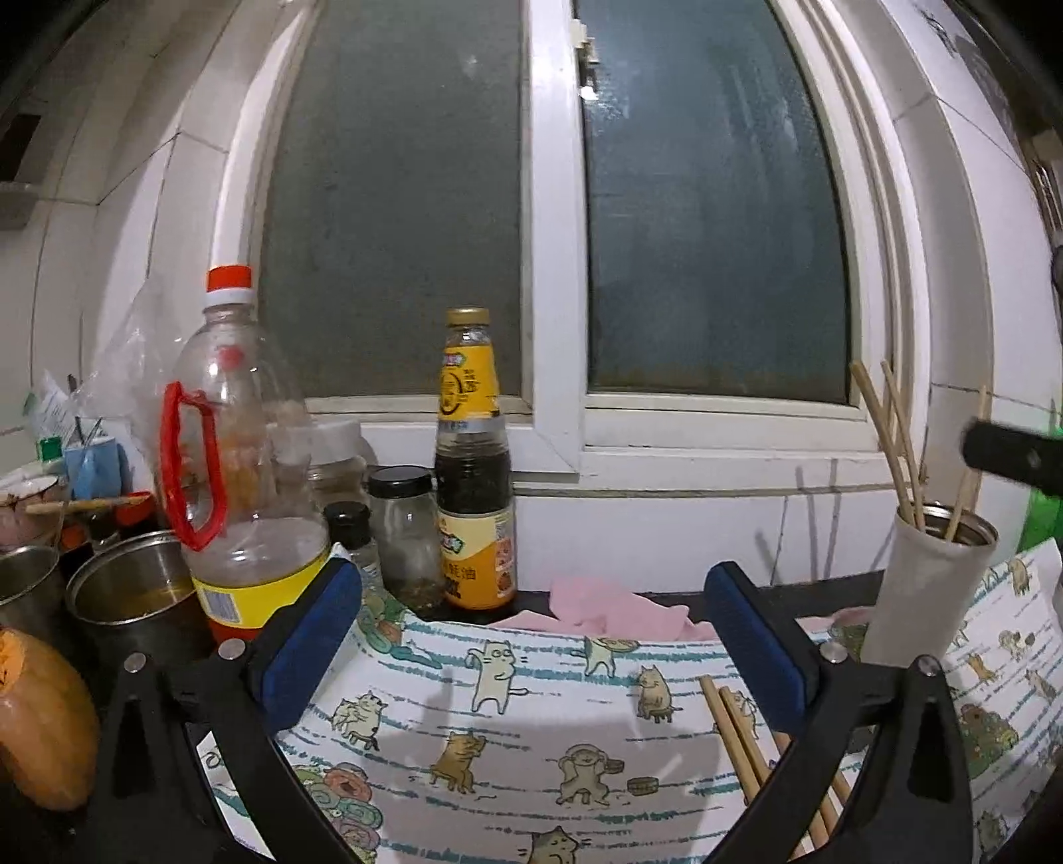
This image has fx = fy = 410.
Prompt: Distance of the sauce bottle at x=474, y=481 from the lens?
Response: around 30 centimetres

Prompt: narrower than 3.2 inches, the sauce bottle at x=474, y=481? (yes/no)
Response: yes

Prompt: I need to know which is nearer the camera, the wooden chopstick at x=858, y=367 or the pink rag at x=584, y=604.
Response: the wooden chopstick

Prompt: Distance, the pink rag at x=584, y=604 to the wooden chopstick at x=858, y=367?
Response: around 26 centimetres

